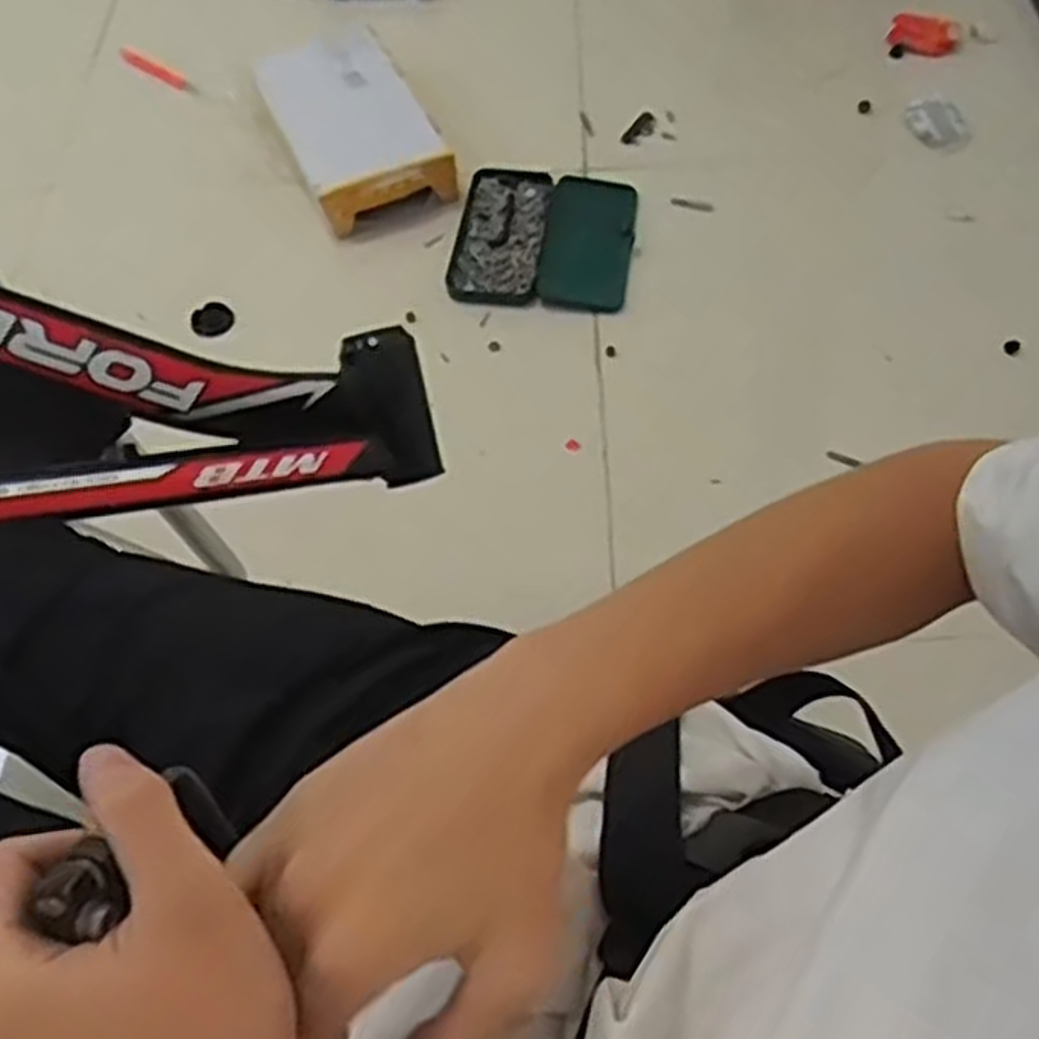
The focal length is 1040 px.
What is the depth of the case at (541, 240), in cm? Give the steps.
Edge pixels: (454, 240), (635, 240)
Physical size ≈ 25.4 cm
Apparent size = 635 - 454 = 181 px
Distance = focal length · physical size / apparent size = 1040 · 25.4 / 181 = 145.9 cm
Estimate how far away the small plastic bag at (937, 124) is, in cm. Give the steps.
Edge pixels: (905, 125), (968, 125)
Physical size ≈ 9.6 cm
Apparent size = 968 - 905 = 63 px
Distance = focal length · physical size / apparent size = 1040 · 9.6 / 63 = 158.5 cm
